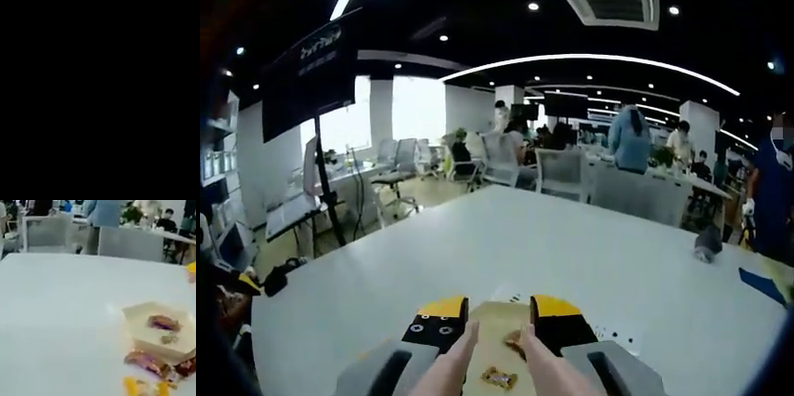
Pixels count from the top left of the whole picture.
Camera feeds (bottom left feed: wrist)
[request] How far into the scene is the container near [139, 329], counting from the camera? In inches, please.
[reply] 18.4
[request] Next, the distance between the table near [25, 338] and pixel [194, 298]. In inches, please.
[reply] 23.8
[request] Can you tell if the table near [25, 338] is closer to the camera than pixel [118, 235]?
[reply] yes
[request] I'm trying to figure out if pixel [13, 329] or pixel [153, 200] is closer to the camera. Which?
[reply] pixel [13, 329]
